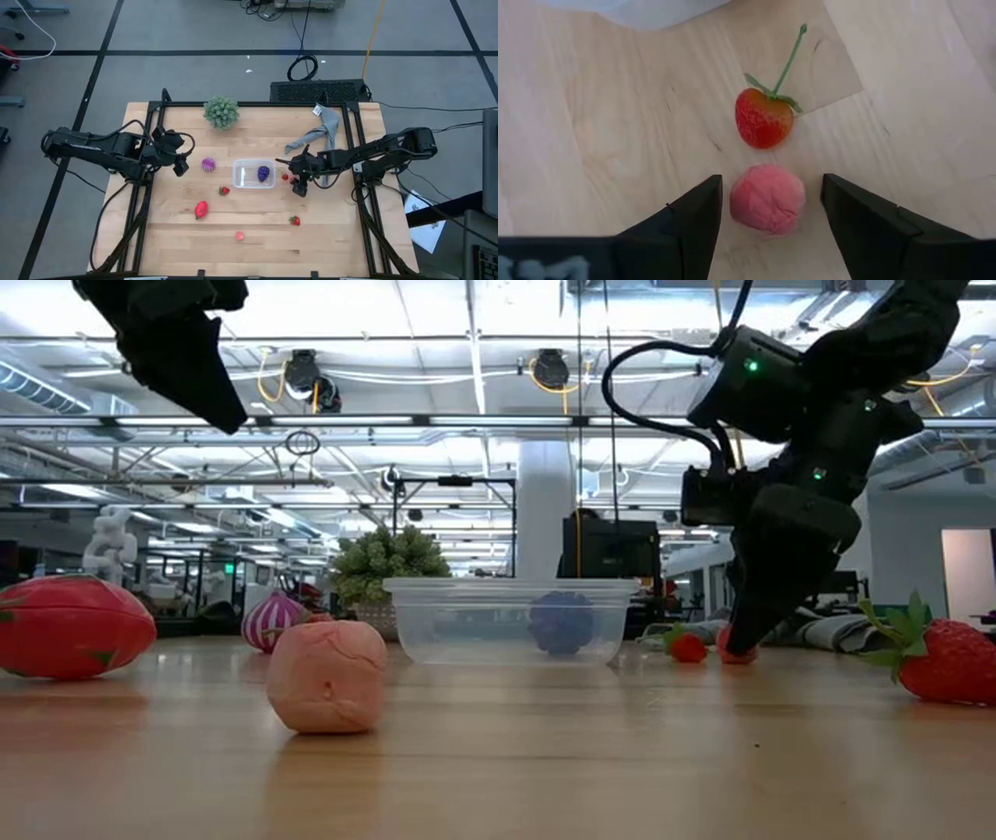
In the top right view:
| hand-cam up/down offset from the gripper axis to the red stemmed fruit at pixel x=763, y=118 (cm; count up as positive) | 3.0 |
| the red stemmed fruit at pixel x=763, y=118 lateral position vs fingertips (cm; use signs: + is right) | -0.4 |
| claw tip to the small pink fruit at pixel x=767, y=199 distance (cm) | 1.9 |
